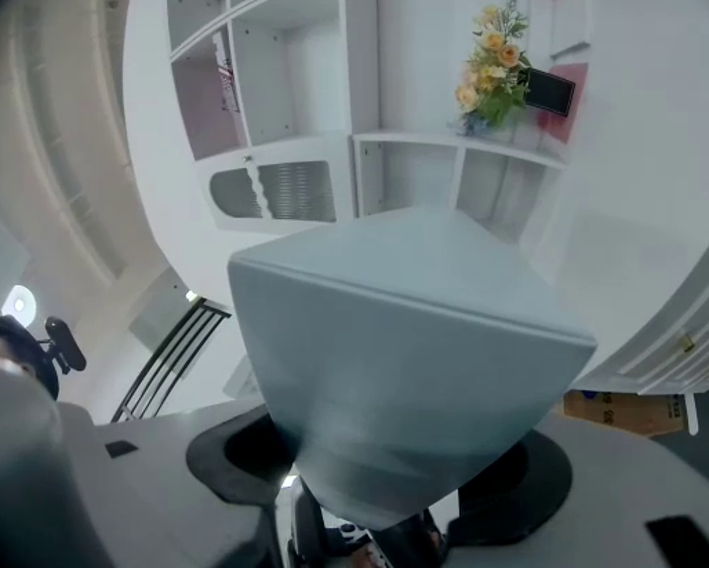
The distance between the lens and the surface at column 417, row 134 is four hundred forty-seven millimetres.
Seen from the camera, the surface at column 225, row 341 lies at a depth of one thousand nine hundred sixty-two millimetres.
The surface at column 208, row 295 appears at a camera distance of two thousand two hundred eighty millimetres.
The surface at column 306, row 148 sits four hundred ninety-five millimetres from the camera.
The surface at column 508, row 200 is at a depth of five hundred eighty-eight millimetres.
